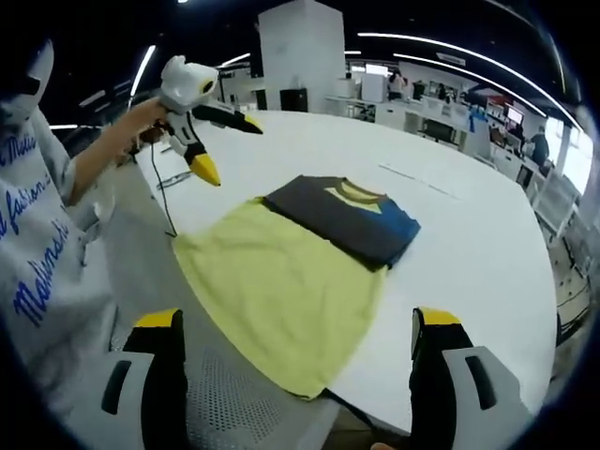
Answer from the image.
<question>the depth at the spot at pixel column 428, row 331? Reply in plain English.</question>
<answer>The estimated depth of the spot at pixel column 428, row 331 from the camera is 7.0 centimetres.</answer>
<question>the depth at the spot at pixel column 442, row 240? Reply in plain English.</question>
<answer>The estimated depth of the spot at pixel column 442, row 240 from the camera is 33.0 centimetres.</answer>
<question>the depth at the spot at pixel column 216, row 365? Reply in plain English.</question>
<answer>The estimated depth of the spot at pixel column 216, row 365 from the camera is 18.4 centimetres.</answer>
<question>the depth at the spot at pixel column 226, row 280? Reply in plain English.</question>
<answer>The estimated depth of the spot at pixel column 226, row 280 from the camera is 29.8 centimetres.</answer>
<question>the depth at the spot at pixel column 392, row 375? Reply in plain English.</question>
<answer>The estimated depth of the spot at pixel column 392, row 375 from the camera is 17.2 centimetres.</answer>
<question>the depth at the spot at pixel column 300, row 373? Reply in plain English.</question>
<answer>The estimated depth of the spot at pixel column 300, row 373 from the camera is 18.5 centimetres.</answer>
